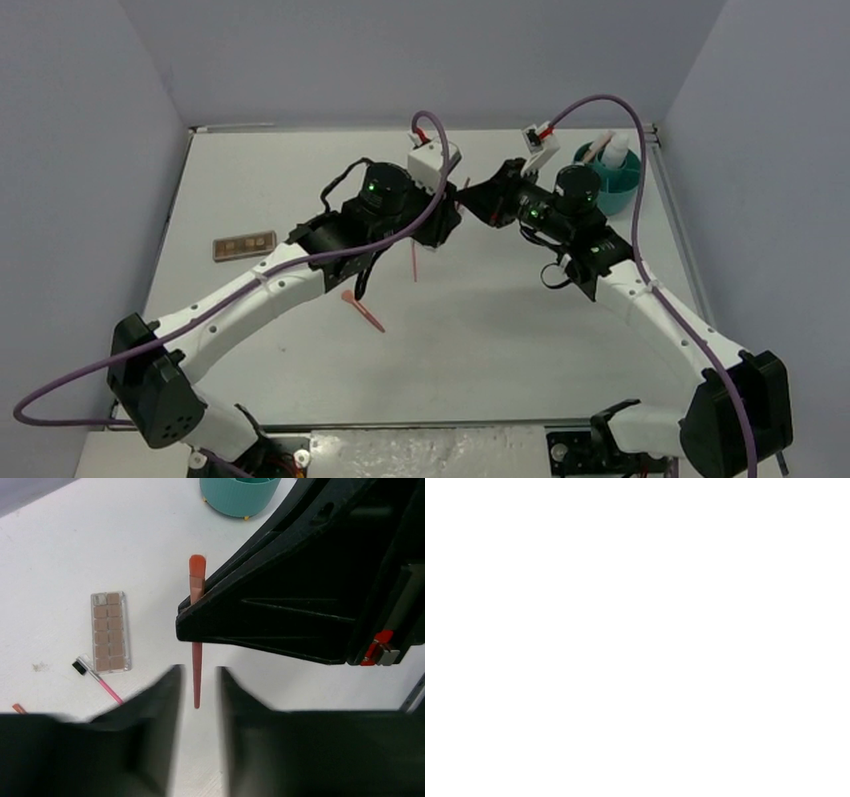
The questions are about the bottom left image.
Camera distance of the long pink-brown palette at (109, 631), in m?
0.395 m

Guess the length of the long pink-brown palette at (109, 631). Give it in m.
0.126 m

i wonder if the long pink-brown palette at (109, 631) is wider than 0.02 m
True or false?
true

